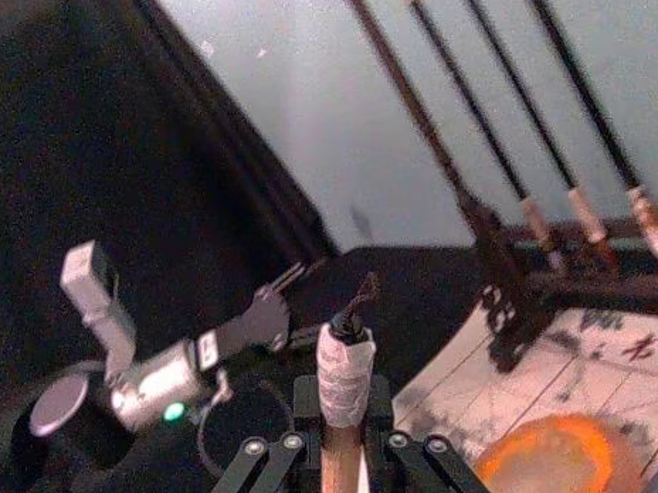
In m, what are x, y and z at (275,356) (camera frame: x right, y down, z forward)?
(-0.047, 0.097, 0.500)

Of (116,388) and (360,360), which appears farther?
(116,388)

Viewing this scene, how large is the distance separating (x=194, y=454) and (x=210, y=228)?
1.555 ft

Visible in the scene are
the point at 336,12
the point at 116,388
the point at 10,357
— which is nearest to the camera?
the point at 116,388

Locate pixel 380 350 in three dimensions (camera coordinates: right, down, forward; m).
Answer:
(0.058, 0.118, 0.643)

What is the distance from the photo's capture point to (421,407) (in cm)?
50.6

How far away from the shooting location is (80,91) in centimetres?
98.3

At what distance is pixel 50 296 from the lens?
0.952 meters

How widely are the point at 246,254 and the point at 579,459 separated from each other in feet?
2.718

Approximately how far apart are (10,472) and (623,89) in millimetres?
608

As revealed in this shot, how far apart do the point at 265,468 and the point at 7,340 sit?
0.960 metres

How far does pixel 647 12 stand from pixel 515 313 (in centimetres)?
24.8

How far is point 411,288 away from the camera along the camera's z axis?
741 millimetres

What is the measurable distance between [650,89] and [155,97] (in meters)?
0.860

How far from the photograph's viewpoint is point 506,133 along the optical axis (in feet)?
1.816

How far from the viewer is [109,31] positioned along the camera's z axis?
100.6 centimetres

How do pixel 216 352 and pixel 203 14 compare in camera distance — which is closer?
pixel 216 352

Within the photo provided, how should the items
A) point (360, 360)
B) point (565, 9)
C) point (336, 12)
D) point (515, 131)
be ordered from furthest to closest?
point (336, 12) > point (515, 131) > point (565, 9) > point (360, 360)

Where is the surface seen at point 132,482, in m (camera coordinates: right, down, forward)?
(-0.258, 0.310, 0.742)

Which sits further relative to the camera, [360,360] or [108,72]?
[108,72]

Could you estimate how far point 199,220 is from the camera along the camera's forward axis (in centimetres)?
106.4

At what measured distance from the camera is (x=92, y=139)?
0.989m

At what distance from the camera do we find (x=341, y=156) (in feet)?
2.881
